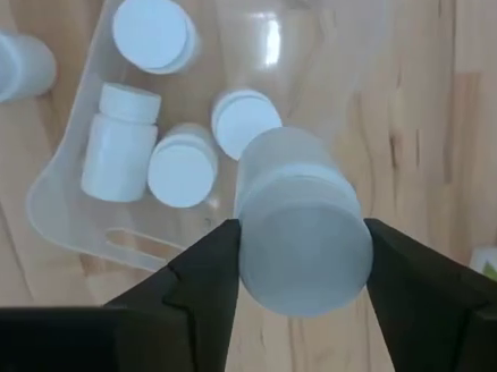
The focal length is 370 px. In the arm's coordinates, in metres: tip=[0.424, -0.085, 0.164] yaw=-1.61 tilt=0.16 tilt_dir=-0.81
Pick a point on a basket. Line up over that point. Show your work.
Basket: at (51, 209)
Where the gripper would land: (303, 233)
Offset right in the image ≈ -0.152 m
Offset up in the image ≈ -0.048 m (measured parallel to the ground, though from here the point appears above the landing spot)
Image right, in the arm's axes = (cos(yaw), sin(yaw)) = (cos(-1.61), sin(-1.61)) = (-0.039, -0.999)
Image up, in the arm's axes = (-sin(yaw), cos(yaw)) = (0.999, -0.039)
Move = offset right × image right + offset up × image up = -0.152 × (-0.039, -0.999) + (-0.048) × (0.999, -0.039) = (-0.042, 0.154) m
Goal = tip + move = (0.424, -0.085) + (-0.042, 0.154) = (0.382, 0.069) m
Distance to move = √((-0.042)² + 0.154²) = 0.160 m
Lined up before the move (within 0.02 m)? 0.160 ≥ 0.02, so no
